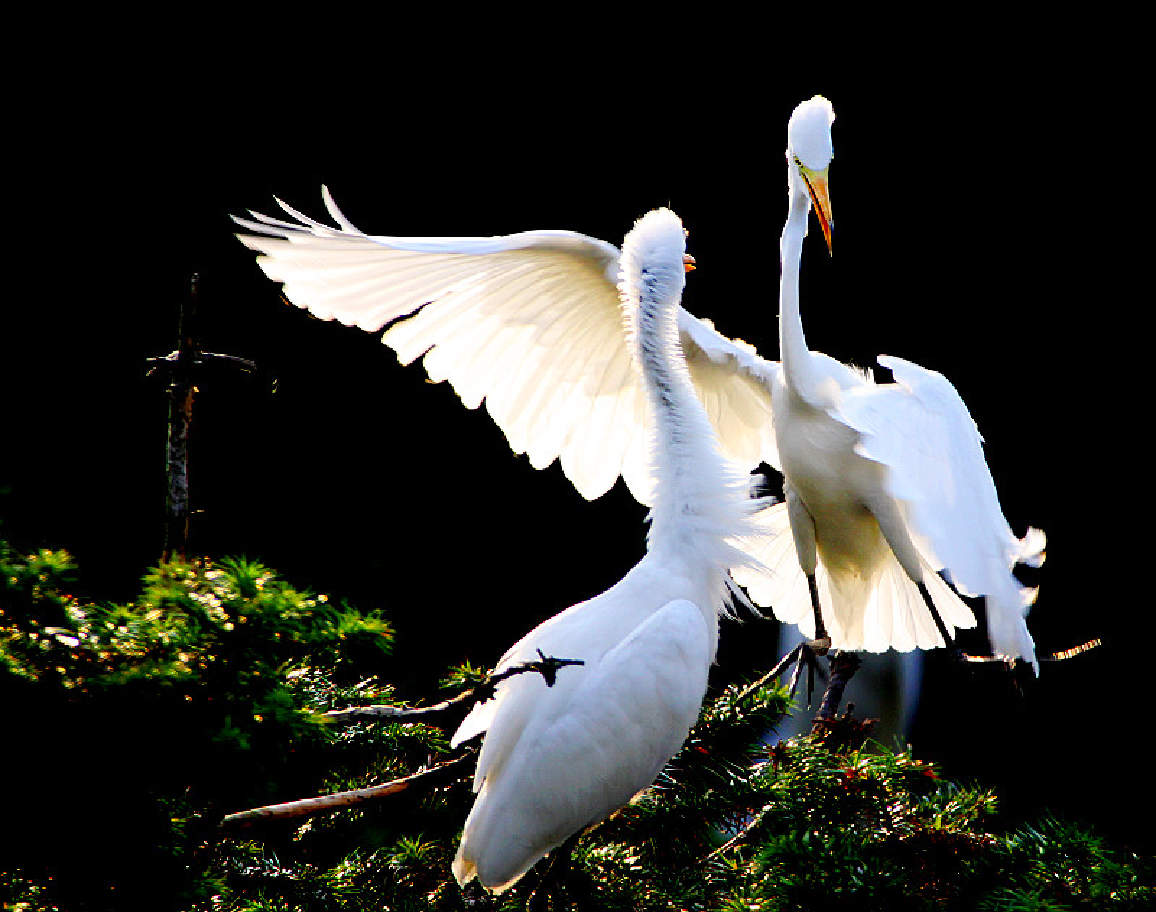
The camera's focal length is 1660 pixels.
Measured from the camera, the white egret at 594,411 is 6 feet away.
Relative to the camera, the spot at pixel 59,354 sits at a depth of 8 feet.
Seen from the camera, the spot at pixel 32,567 lies at a depth of 4 feet.
The camera is separated from the spot at pixel 571,742 by 5 feet.
The depth of the spot at pixel 626,630 is 5 feet.
